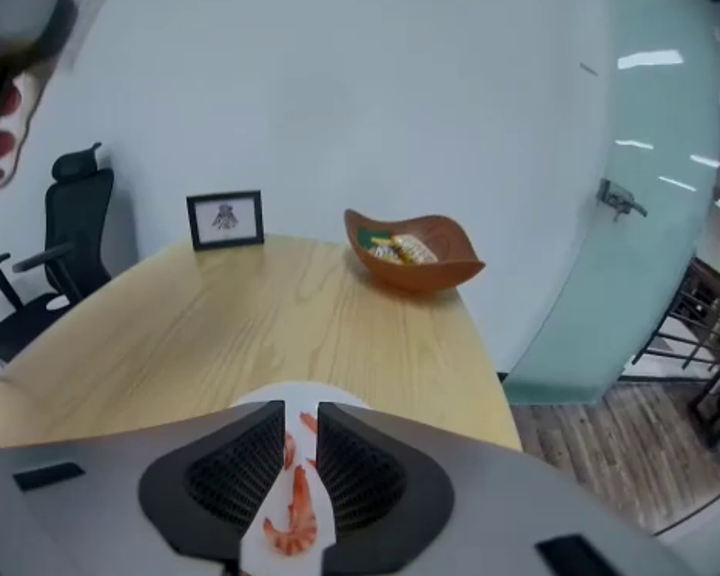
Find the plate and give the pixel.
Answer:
(273,565)

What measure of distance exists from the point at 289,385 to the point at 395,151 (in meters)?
0.74

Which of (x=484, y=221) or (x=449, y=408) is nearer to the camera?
(x=449, y=408)

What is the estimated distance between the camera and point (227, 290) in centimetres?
31.7

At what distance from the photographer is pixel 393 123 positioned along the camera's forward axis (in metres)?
0.65

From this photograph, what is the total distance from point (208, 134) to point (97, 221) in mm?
587

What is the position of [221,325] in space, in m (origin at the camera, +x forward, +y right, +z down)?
(0.254, -0.172, 0.048)

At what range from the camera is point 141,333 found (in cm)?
20.9

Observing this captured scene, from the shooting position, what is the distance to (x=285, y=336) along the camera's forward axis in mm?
263

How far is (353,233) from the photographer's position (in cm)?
38.9

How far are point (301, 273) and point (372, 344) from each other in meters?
0.19

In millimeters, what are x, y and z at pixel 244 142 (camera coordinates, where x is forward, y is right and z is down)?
(679, -384, -525)

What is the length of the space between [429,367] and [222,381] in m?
0.22

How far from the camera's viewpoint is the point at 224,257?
0.40m

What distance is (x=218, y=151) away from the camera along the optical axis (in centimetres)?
69.2

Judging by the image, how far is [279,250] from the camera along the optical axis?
0.46 metres

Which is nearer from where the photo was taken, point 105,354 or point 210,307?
point 105,354

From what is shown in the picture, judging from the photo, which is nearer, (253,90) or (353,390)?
(353,390)
